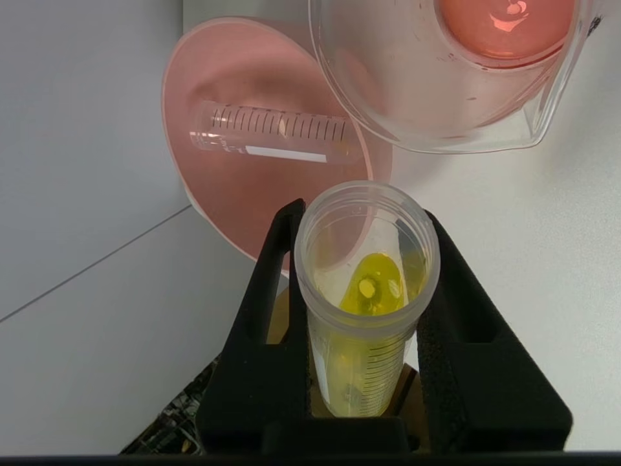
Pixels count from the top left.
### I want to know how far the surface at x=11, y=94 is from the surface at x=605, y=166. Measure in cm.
33

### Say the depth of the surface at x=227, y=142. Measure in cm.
26

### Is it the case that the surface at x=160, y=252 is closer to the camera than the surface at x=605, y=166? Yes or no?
No.

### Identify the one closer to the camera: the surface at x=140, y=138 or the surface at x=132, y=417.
surface at x=140, y=138

